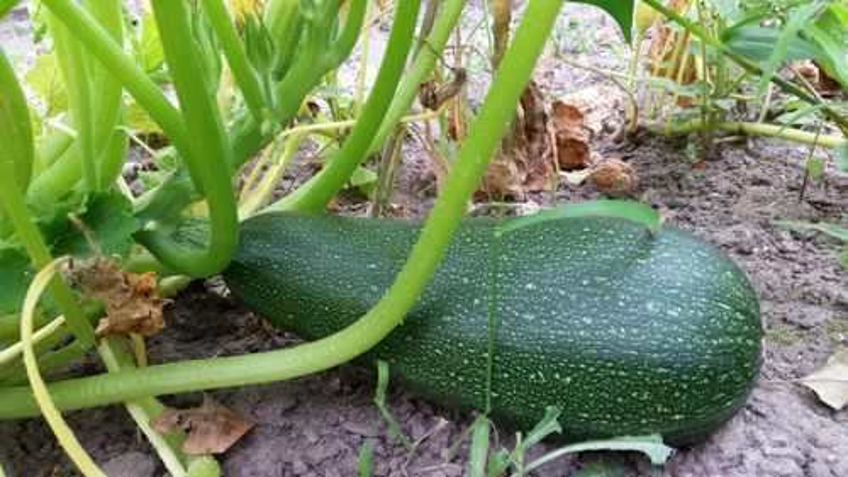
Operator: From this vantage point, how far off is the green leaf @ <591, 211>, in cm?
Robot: approx. 72.1 centimetres
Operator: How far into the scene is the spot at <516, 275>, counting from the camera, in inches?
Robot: approx. 31.9 inches
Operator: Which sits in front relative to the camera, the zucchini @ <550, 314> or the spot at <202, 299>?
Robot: the zucchini @ <550, 314>
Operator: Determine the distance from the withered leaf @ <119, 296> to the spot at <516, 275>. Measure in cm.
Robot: approx. 24.7 centimetres
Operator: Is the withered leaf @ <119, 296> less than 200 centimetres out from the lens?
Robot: yes
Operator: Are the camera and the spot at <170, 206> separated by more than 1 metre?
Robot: no
